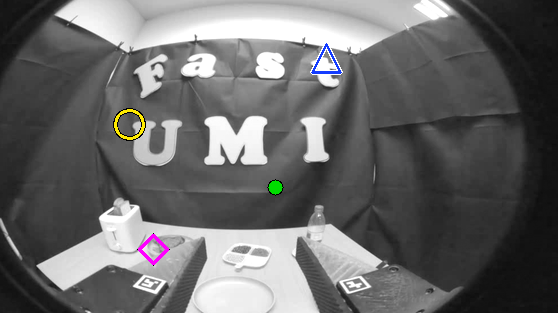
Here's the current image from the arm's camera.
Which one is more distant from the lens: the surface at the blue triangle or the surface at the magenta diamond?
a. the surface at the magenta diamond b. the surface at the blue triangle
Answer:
b.
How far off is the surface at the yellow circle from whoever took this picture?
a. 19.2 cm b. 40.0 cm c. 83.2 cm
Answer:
c.
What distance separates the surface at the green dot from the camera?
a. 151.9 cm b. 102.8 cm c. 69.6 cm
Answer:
b.
